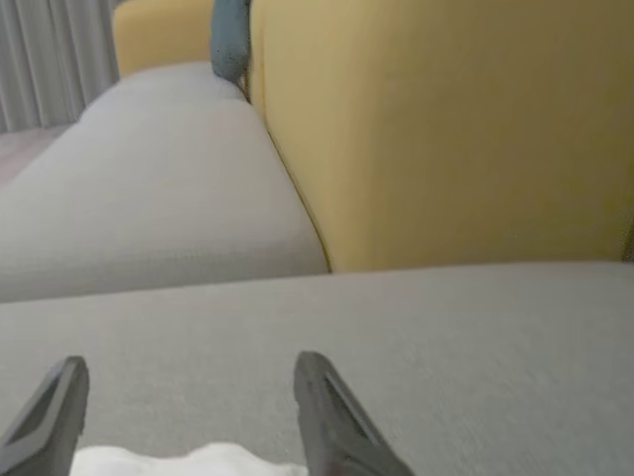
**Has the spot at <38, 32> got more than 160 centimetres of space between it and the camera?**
yep

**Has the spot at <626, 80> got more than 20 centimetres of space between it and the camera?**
yep

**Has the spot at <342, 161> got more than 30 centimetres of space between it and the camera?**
yep

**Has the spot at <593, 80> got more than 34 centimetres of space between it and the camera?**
yep

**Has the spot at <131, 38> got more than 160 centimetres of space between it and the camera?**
yep

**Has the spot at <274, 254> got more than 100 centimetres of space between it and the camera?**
nope

